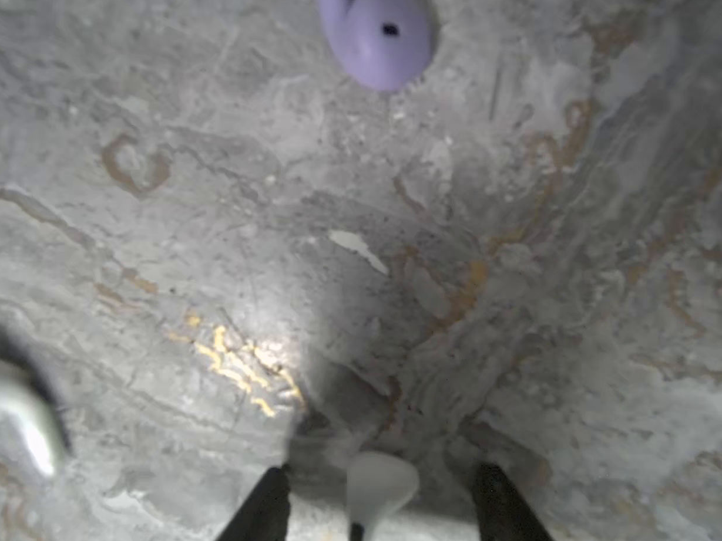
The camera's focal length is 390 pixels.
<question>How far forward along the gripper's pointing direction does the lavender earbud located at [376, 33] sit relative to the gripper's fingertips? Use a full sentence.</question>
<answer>The approach-axis offset between the TCP and the lavender earbud located at [376, 33] is 0.013 m.</answer>
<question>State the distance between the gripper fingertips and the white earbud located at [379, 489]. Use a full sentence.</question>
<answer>The gap between the jaw tips and the white earbud located at [379, 489] is about 0.002 m.</answer>
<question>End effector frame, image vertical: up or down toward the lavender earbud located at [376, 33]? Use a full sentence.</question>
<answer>In the camera picture, the vertical way to aim at the lavender earbud located at [376, 33] is up.</answer>
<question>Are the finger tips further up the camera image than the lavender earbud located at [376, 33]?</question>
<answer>No.</answer>
